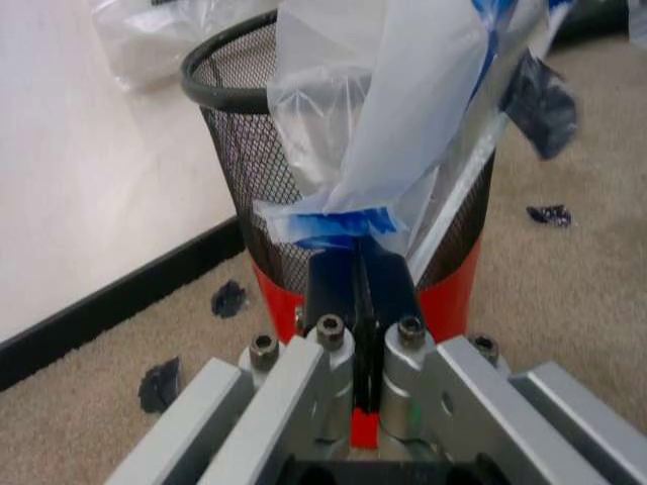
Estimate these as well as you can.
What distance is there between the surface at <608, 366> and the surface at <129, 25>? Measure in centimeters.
Just about 56.7 cm.
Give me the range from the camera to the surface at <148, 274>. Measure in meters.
Its depth is about 0.476 m.
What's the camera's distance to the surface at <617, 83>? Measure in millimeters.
Estimated at 707 mm.
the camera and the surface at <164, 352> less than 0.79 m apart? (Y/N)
Y
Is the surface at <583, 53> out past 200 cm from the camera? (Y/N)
N
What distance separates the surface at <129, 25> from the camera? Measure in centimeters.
Roughly 36.0 cm from the viewpoint.
